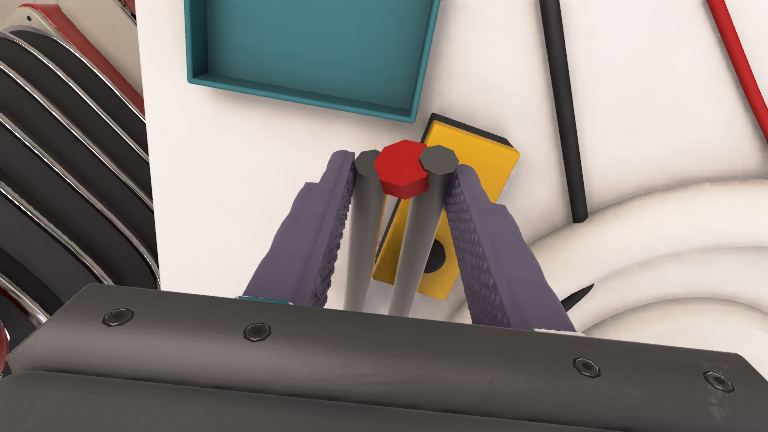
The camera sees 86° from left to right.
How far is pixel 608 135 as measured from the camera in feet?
0.98

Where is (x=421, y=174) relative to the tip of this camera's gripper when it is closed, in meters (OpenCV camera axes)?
(0.008, 0.000, -0.028)

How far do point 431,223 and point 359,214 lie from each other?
3.7 centimetres

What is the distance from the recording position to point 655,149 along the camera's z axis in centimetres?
30.3

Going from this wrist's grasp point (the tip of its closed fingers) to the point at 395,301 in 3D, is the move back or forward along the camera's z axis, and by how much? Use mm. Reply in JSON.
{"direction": "forward", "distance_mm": 97}

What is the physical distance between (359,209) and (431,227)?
0.129 feet

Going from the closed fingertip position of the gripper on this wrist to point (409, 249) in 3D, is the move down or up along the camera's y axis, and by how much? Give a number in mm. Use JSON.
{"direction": "down", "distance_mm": 38}

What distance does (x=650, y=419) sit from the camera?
0.06 meters

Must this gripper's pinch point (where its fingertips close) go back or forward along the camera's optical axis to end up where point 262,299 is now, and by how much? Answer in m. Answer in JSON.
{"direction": "back", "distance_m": 0.114}

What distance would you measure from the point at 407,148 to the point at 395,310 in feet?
0.54

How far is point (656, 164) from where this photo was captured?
0.31 m

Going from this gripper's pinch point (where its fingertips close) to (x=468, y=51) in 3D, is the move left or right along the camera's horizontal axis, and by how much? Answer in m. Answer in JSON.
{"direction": "right", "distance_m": 0.048}

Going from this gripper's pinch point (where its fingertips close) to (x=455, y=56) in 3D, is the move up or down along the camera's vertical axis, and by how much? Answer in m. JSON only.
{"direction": "up", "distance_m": 0.090}

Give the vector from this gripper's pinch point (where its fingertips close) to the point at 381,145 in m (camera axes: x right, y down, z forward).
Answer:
(-0.011, -0.035, 0.100)

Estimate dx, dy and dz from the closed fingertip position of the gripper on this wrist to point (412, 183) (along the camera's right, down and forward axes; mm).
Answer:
(4, 4, -28)

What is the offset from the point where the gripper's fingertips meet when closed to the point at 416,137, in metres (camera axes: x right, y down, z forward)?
(0.015, -0.040, 0.097)

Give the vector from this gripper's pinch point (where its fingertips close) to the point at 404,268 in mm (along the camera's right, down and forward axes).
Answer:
(4, 51, 51)

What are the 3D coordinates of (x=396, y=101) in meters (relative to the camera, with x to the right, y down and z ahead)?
(0.009, -0.081, 0.290)

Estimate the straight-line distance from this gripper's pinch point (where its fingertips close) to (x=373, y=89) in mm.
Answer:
107

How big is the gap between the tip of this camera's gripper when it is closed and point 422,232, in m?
0.03
